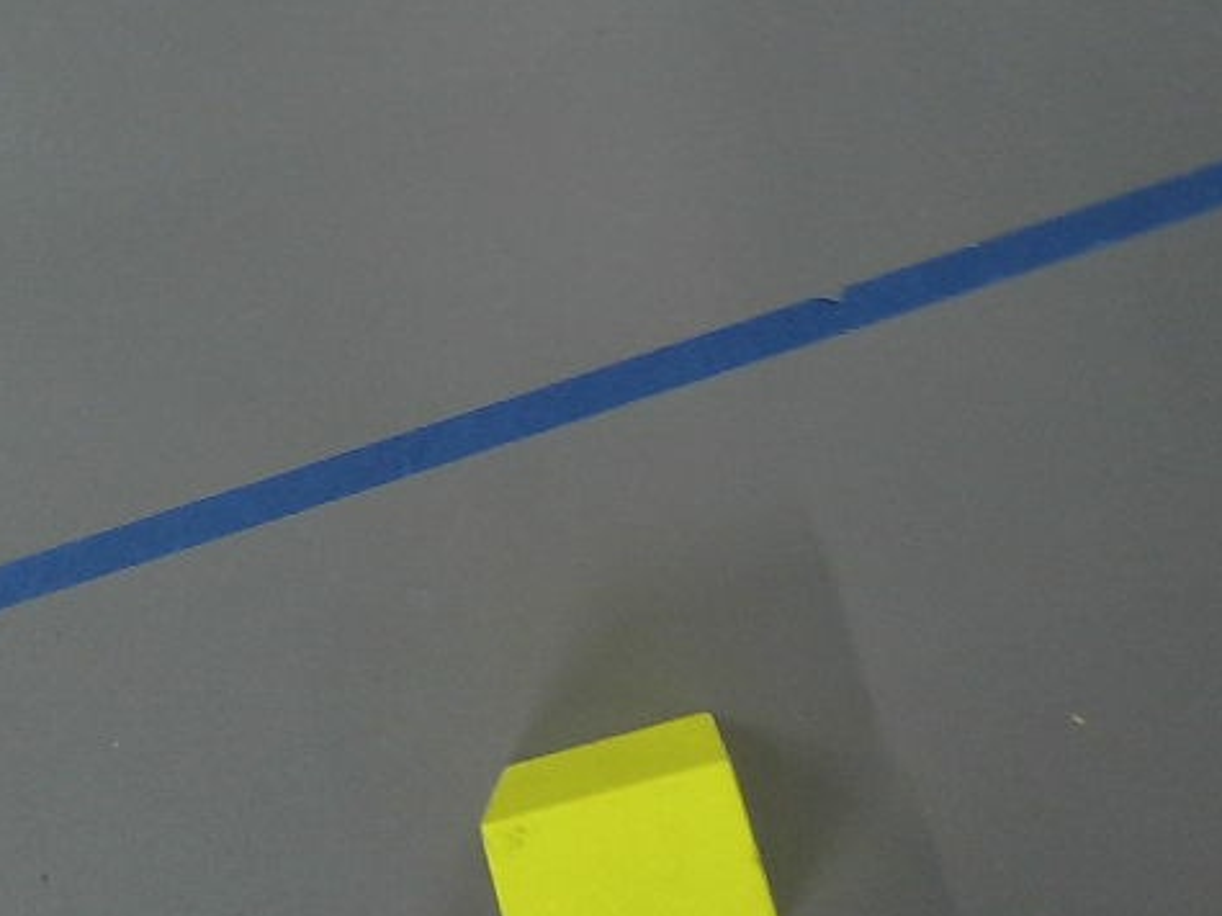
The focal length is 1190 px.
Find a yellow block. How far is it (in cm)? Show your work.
Position in the image: (634, 863)
Edge pixels: (500, 910), (754, 842)
Size in pixels = √((754 - 500)² + (910 - 842)²) = 263 px
Physical size ≈ 4.8 cm
Depth = focal length · physical size / size in pixels = 1190 · 4.8 / 263 = 21.7 cm
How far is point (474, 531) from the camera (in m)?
0.278
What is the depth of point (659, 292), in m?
0.280
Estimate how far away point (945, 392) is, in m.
0.273
